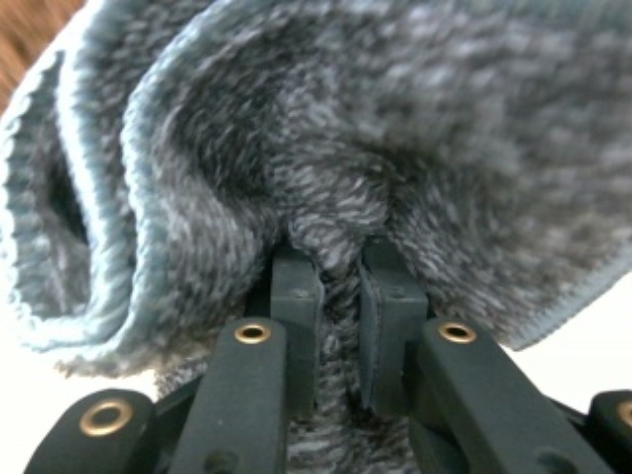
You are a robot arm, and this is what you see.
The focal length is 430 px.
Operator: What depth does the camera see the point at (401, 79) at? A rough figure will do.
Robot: Roughly 0.08 m.
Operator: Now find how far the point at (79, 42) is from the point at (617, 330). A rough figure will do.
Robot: I'd say 0.18 m.
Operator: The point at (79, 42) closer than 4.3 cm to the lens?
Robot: no
